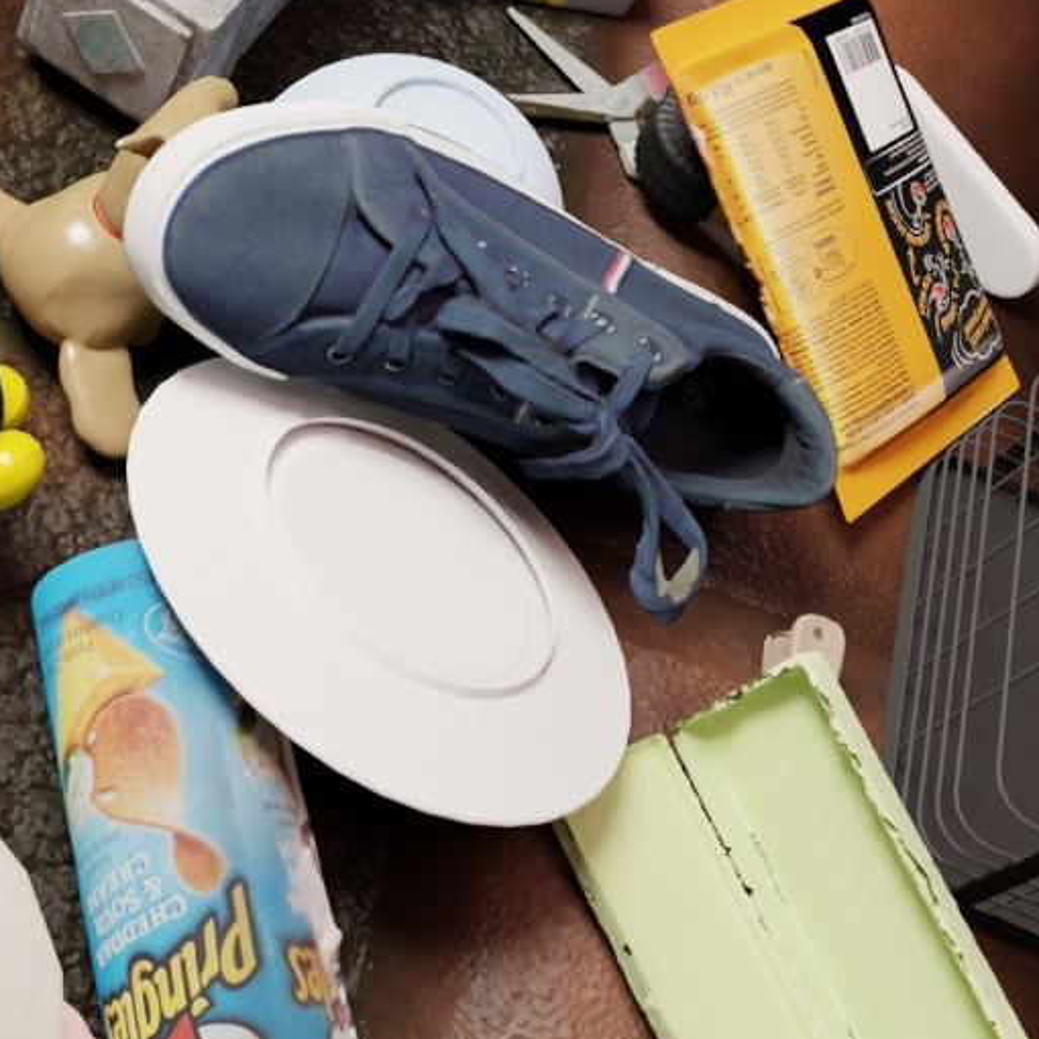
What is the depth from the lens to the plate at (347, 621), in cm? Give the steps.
Edges: (167, 378), (590, 802)
Actual size across the view ~ 21.0 cm
Apparent size = sqrt((590 - 167)**2 + (802 - 378)**2) = 599 px
Focal length ~ 1870 px
Distance = focal length * actual size / apparent size = 1870 * 21.0 / 599 = 65.6 cm
